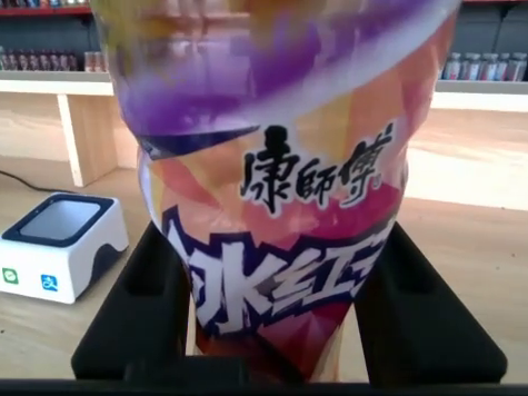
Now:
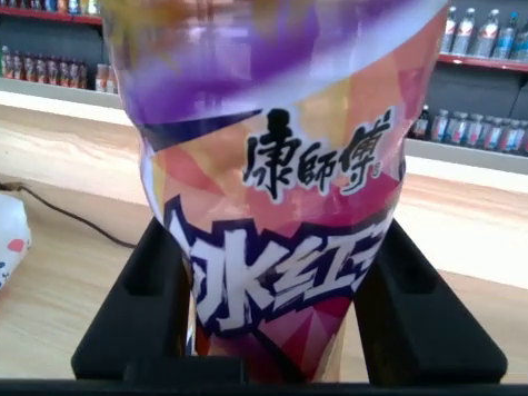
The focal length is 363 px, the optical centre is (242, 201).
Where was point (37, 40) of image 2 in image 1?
[29, 37]
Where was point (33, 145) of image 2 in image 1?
out of view
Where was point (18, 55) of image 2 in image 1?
[13, 53]
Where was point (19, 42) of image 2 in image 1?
[13, 41]
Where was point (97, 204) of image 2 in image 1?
[30, 164]
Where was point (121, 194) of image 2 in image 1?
[51, 155]
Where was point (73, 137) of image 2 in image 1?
[8, 111]
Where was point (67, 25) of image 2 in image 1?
[52, 18]
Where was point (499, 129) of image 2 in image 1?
[478, 65]
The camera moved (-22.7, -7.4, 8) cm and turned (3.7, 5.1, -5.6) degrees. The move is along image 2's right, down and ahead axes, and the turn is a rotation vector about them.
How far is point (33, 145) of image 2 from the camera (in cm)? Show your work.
Match in image 1: out of view, so can't triangulate
Depth by eye ≈ 61.1 cm
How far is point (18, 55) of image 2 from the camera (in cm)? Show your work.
Match in image 1: (13, 53)
Lens distortion: small
With the camera's turn undone = (13, 53) rotated by (-3.7, -5.1, 5.6) degrees = (-12, 48)
Disparity in x = -12 - 18 = -30 px
Pixels from centre = -12 - 242 = -254 px
Depth = (focal length × move right - pixels from centre × move ahead) / disparity = (363 × (-22.7) - (-254) × 8) / (-30) = (-8240.1 - (-2032)) / (-30) = -6208.1 / (-30) = 206.9 cm
